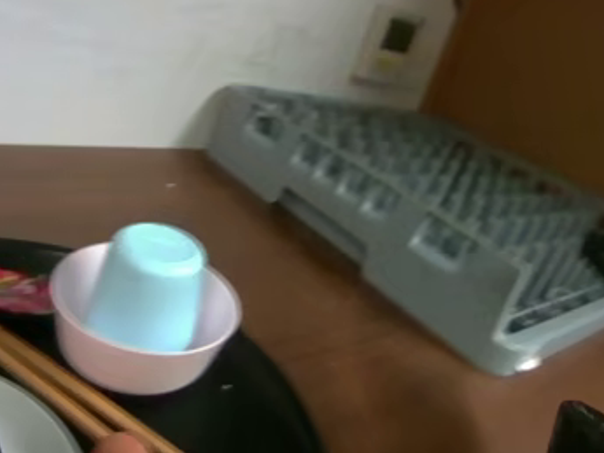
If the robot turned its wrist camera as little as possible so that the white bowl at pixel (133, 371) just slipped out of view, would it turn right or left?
Right.
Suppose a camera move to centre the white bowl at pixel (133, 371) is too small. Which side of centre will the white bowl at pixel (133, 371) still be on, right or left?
Left.
